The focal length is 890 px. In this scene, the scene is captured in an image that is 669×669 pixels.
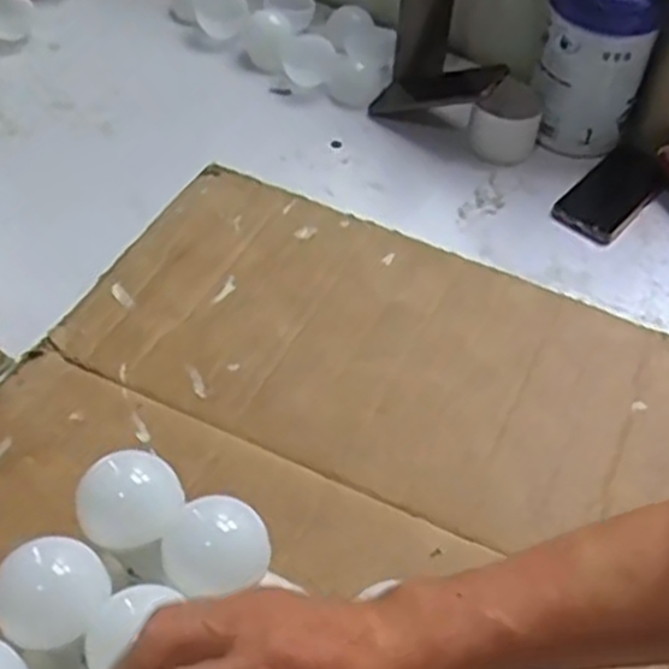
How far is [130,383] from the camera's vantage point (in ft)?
2.668

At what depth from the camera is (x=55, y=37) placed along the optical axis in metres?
1.164

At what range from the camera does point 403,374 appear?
32.53 inches

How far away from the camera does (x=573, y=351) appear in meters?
0.860

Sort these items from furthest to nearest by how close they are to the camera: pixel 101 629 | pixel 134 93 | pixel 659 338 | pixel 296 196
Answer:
pixel 134 93, pixel 296 196, pixel 659 338, pixel 101 629

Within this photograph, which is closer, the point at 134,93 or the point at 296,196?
the point at 296,196

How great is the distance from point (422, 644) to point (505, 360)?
47.9 centimetres

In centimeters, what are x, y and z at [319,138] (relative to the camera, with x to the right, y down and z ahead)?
(-1.7, -22.6, 105.8)

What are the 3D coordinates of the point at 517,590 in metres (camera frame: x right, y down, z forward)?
(0.086, 0.120, 0.410)

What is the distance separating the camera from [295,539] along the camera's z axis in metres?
0.732

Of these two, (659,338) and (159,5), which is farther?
(159,5)

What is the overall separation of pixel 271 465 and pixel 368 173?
1.313 feet

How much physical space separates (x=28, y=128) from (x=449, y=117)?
484mm

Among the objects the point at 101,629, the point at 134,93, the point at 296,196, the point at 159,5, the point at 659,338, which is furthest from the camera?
the point at 159,5

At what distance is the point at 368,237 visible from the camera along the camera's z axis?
3.104ft

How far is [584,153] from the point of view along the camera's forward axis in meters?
1.061

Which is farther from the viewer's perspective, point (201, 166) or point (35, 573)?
point (201, 166)

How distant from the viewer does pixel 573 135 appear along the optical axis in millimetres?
1047

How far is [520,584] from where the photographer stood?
0.412 meters

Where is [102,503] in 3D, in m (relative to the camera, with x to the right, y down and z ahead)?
(-0.144, 0.106, 0.559)

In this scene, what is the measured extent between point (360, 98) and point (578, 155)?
26.7 cm

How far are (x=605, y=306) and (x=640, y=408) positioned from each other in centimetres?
13.3
